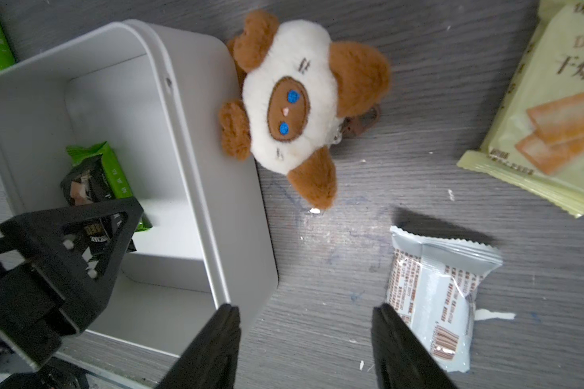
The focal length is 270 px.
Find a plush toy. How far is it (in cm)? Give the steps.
Location: (312, 81)
Edge pixels: (260, 163), (325, 30)
Span in the image = √((325 - 260)² + (163 - 30)²) = 148 px
Real span ≈ 6.9 cm
Depth = focal length × real span / span in the image = 270 × 6.9 / 148 = 12.6 cm
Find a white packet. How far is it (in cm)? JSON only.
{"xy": [439, 270], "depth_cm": 14.2}
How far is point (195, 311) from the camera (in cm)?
21.4
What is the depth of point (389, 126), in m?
0.149
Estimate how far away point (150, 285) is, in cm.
25.7
